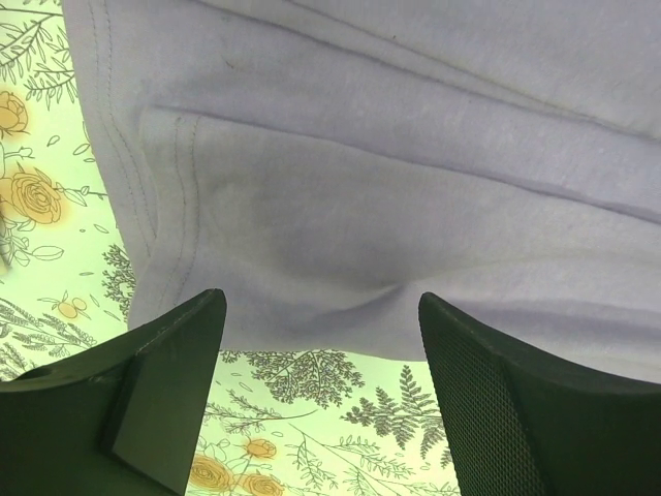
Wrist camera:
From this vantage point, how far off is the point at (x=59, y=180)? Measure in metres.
Approximately 0.186 metres.
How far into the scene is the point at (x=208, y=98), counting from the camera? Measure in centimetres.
Around 15.5 centimetres.
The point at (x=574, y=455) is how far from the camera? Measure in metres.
It's roughly 0.060 metres from the lens.
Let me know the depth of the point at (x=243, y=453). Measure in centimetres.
Somewhere near 25.5 centimetres.
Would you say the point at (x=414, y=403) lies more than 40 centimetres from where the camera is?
nope
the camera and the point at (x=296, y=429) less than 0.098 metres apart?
nope
